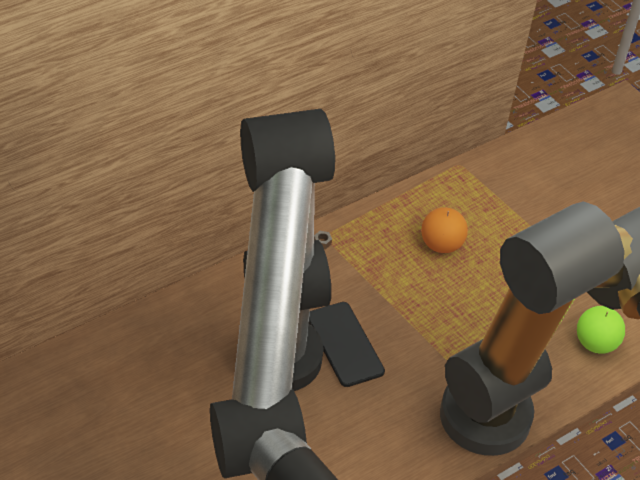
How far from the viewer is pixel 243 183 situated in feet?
7.83

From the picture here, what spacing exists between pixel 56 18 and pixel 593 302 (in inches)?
36.27

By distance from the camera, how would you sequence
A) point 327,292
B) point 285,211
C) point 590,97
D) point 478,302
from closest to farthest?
point 285,211, point 327,292, point 478,302, point 590,97

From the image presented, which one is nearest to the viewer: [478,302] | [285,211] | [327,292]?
[285,211]

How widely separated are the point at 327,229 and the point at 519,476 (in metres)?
0.90

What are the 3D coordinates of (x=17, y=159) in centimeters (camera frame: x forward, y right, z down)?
(201.1, -46.8, -12.5)

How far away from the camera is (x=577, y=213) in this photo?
154.1 centimetres

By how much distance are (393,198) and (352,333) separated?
0.988ft

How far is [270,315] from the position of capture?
158.2 centimetres

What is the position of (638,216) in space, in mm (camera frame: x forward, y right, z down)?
(1615, 396, -29)

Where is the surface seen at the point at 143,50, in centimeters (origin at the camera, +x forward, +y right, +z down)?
(201.1, -27.3, -29.3)

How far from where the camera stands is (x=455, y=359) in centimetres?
175.9

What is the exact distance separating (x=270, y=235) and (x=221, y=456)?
275 mm

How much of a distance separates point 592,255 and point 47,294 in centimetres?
110.0

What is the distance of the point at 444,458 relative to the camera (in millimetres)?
1820

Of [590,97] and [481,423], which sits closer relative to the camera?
[481,423]

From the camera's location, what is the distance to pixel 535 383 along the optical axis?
176.4 centimetres

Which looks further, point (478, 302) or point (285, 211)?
point (478, 302)

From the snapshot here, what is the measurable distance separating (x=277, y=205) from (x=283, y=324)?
0.15 meters

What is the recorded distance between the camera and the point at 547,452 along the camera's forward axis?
108.75 inches

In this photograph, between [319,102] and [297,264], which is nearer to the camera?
[297,264]

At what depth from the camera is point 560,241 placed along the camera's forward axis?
1.50m

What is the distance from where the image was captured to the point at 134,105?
2.08 m
